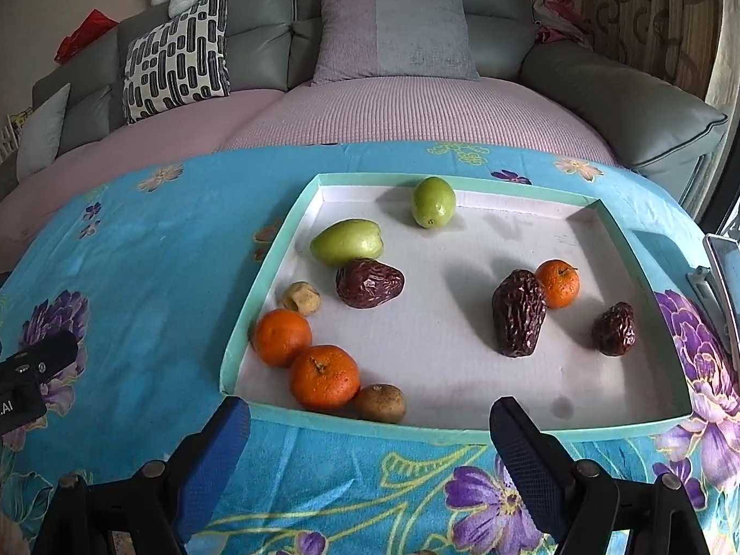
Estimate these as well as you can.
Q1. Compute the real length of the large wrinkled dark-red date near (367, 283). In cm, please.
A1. Approx. 4.5 cm.

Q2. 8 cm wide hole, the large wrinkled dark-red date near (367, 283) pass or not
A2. Yes.

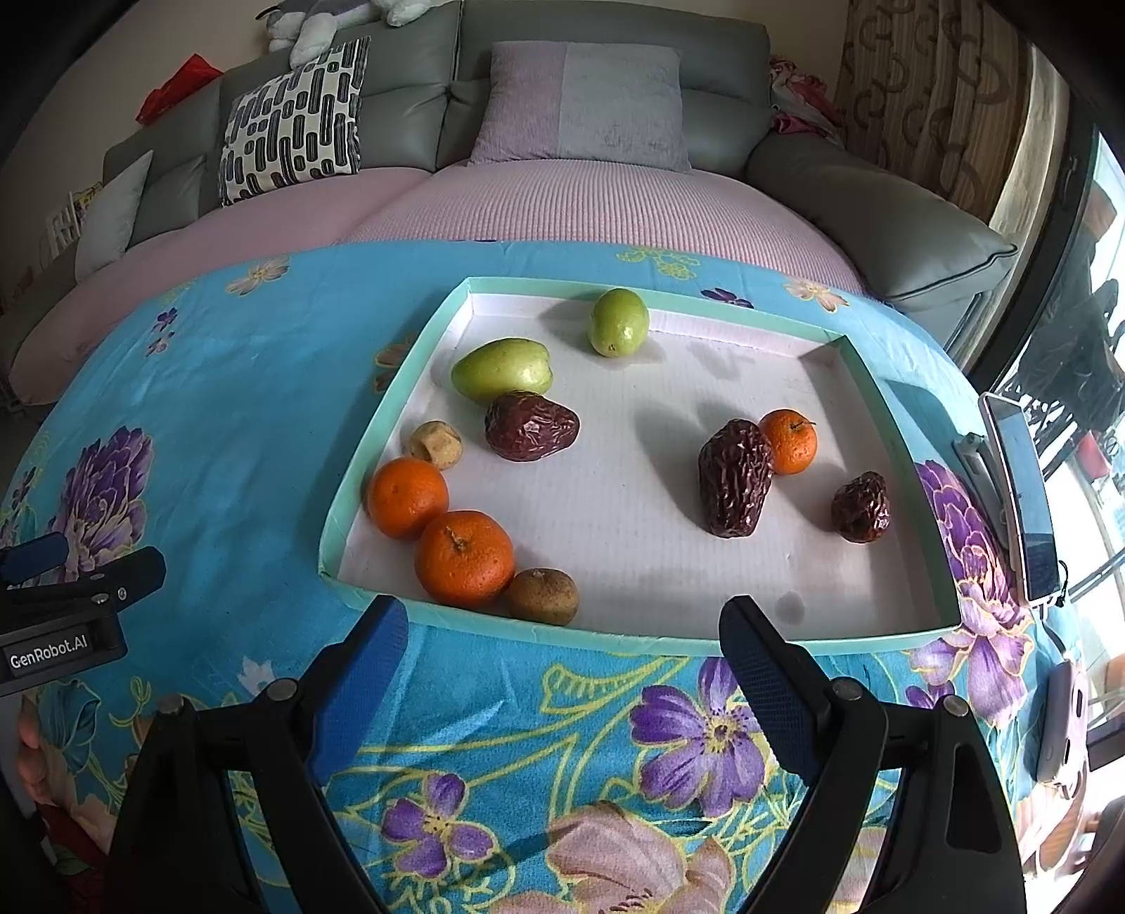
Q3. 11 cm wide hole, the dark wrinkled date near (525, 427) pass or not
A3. Yes.

